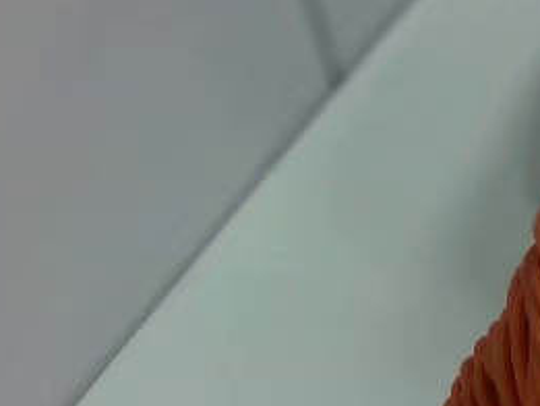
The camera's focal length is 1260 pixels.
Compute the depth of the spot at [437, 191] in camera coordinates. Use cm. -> 53.1
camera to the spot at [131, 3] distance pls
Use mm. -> 456
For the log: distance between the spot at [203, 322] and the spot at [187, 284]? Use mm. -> 23
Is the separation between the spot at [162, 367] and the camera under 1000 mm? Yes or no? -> yes
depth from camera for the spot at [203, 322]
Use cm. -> 51.3
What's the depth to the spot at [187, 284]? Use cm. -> 52.9
